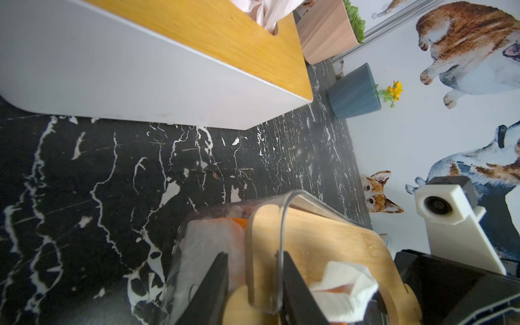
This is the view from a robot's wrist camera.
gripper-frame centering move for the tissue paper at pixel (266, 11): 1.0 centimetres right, then 12.3 centimetres up
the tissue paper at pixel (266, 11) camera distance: 15.5 centimetres
